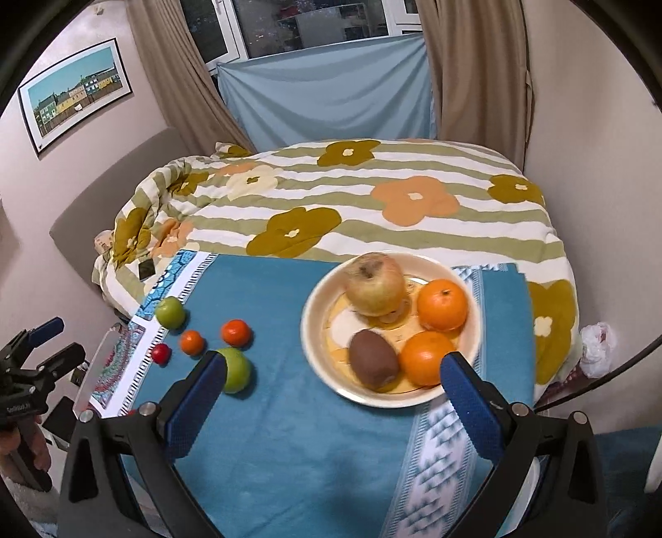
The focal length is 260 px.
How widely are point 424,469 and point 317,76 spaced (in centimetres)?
164.4

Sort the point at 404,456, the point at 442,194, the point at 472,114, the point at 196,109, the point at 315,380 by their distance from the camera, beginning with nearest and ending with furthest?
1. the point at 404,456
2. the point at 315,380
3. the point at 442,194
4. the point at 472,114
5. the point at 196,109

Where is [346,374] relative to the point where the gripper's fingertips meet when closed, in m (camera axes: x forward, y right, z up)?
(0.131, 0.014, -0.062)

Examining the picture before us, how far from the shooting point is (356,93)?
114.4 cm

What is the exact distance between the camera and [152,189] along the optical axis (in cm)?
89.1

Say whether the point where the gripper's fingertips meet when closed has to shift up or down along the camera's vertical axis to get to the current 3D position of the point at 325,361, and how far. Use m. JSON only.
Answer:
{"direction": "down", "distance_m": 0.048}

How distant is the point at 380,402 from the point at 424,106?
1.497 meters

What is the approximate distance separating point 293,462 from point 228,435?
86 millimetres

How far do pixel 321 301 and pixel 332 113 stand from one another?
1408mm

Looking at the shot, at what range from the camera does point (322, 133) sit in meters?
1.385

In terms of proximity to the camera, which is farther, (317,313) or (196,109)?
(196,109)

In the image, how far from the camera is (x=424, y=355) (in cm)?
21.3

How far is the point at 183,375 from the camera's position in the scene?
0.301m

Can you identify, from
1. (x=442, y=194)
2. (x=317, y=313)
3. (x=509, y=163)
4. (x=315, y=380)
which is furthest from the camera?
(x=509, y=163)

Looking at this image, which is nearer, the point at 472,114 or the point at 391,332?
the point at 391,332

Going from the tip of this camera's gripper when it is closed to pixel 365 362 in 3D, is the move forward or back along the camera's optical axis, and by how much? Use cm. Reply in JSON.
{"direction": "forward", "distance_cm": 10.4}

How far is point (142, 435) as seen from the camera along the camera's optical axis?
47mm

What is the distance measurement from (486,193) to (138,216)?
139.9 cm

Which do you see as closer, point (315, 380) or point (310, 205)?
point (315, 380)

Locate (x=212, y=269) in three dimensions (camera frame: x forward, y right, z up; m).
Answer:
(0.436, -0.221, 0.026)

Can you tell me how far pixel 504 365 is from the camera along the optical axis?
22.5 centimetres

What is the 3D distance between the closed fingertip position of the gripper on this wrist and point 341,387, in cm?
11.6

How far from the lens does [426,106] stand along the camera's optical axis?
110.1 centimetres

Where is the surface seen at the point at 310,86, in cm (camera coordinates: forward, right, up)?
(114.8, -12.1, 114.5)

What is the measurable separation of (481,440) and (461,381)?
27mm

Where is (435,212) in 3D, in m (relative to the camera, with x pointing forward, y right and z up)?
(0.696, 0.310, 0.211)

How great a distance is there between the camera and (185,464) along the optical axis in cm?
21.4
